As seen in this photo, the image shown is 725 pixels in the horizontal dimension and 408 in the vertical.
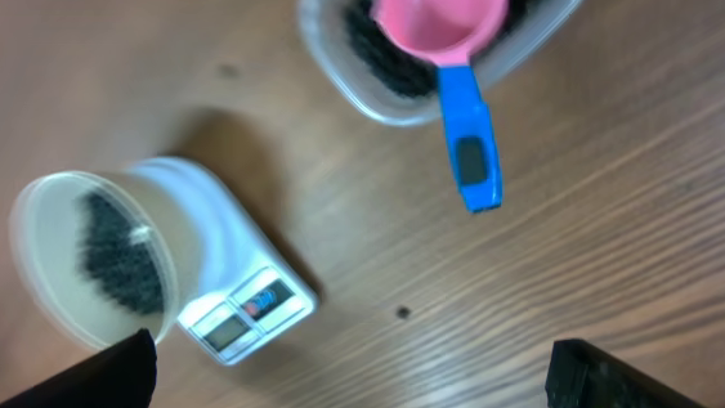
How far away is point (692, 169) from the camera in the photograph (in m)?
0.277

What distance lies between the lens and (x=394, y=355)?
40.2 centimetres

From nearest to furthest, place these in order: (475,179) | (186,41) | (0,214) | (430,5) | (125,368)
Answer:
(125,368) → (475,179) → (430,5) → (186,41) → (0,214)

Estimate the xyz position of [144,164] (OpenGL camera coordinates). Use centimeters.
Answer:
(-20.6, 3.8, -39.2)

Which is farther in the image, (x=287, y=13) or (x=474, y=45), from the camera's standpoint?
(x=287, y=13)

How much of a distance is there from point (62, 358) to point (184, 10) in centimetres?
53.3

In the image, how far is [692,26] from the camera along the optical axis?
254 mm

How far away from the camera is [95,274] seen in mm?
406

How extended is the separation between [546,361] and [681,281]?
0.392 feet

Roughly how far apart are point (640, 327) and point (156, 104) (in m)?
0.464

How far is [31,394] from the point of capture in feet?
0.210

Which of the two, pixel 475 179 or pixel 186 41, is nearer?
pixel 475 179

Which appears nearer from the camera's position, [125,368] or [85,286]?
[125,368]

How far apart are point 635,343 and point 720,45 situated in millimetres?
217

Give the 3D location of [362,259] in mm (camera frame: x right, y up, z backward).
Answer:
(0, -50, -380)

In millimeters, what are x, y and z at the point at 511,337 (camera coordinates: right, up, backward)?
(127, -114, -356)

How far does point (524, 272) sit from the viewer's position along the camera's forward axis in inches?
13.18

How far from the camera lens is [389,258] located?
371 mm

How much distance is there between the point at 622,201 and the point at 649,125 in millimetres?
54

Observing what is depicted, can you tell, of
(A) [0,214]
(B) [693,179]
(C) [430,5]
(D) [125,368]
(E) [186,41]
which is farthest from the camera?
(A) [0,214]

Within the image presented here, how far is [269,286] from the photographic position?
1.304 feet

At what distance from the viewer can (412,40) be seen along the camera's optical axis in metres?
0.250

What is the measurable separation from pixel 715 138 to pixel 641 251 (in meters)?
0.088
